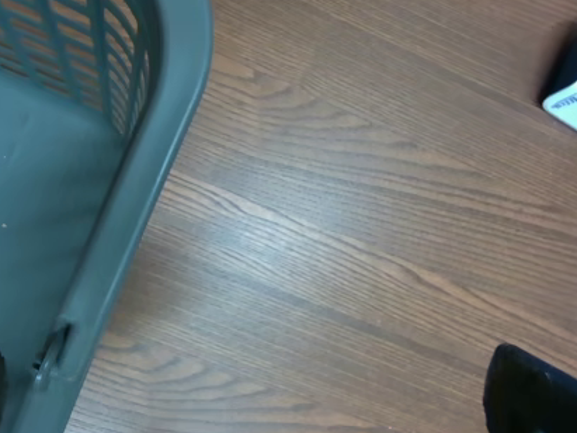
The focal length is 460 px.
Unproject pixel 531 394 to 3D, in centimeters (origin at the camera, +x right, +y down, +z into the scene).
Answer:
(4.1, 3.0, 8.2)

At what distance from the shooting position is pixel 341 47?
1.562ft

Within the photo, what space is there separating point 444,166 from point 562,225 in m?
0.155

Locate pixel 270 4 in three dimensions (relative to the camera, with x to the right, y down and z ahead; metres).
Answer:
(-0.019, -0.214, 0.458)

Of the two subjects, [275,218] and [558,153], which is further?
[558,153]

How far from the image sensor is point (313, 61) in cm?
46.7

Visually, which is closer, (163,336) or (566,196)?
(163,336)

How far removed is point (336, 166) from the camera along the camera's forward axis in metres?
0.468

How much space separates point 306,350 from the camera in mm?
451

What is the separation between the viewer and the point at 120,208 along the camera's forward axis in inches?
5.80

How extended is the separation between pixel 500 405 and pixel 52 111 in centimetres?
40.5

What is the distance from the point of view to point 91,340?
0.475ft

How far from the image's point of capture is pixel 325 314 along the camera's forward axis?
0.457 meters

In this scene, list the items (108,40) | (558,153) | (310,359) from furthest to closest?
(558,153) > (310,359) > (108,40)

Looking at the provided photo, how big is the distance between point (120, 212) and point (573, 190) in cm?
54.4

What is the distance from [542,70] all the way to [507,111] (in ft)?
0.223

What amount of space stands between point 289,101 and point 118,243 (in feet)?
1.114

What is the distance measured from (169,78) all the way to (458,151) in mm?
417

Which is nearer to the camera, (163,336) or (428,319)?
(163,336)

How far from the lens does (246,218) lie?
0.440m

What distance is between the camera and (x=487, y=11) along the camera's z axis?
0.524 m

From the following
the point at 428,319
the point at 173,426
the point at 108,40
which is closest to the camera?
the point at 108,40

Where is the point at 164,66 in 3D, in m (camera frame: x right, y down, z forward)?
(-0.043, -0.052, 0.153)
